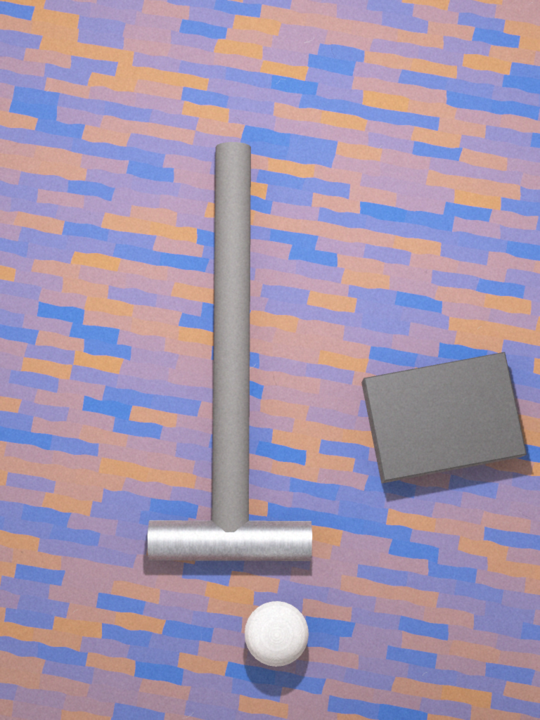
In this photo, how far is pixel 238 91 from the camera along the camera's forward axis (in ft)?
3.492

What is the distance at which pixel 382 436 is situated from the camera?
1.002 m

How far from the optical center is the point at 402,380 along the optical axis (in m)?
1.008

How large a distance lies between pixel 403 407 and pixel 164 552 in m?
0.189

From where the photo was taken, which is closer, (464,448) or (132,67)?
(464,448)

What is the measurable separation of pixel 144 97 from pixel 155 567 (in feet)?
1.096

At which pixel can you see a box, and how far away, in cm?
(443, 417), 100.4 cm

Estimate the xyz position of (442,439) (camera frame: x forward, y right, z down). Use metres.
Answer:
(1.002, 0.117, 0.054)

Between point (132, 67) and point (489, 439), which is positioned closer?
point (489, 439)

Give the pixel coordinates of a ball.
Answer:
(276, 633)

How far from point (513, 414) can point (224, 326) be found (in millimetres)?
205

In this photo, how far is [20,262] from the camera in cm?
104.6

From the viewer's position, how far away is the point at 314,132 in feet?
3.478

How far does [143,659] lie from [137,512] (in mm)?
100

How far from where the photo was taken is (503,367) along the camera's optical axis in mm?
1009

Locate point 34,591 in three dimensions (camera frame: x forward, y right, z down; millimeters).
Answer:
(1014, -161, 159)

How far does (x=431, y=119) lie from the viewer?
106.1 centimetres

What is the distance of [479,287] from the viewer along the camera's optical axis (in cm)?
104.4
